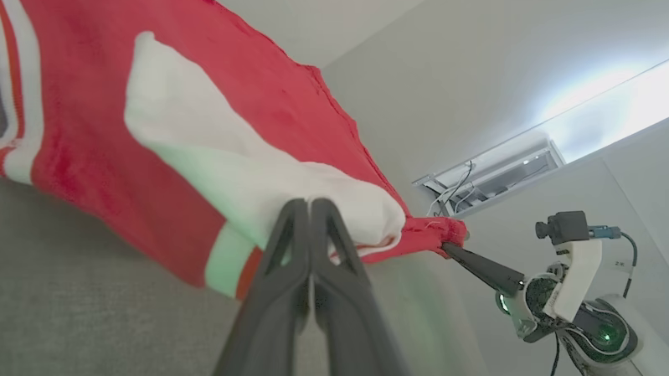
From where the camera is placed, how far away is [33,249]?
0.143 m

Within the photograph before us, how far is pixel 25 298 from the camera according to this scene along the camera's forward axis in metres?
0.136

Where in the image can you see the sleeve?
(250, 164)

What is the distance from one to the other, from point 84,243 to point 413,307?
0.365 meters

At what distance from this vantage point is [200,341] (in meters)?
0.190

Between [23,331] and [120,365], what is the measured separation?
0.037 meters

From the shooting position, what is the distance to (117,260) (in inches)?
6.67

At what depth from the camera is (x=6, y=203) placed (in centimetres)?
14.1

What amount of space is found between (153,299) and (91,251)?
33 mm

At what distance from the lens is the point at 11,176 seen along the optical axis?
14.0cm

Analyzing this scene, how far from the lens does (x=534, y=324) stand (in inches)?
18.17

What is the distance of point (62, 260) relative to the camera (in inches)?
5.92

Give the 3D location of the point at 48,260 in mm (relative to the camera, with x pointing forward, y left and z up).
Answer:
(146, 104, -27)

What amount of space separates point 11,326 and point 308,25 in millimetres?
622

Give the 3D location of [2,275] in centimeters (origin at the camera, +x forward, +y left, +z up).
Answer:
(13.3, 11.0, -3.0)
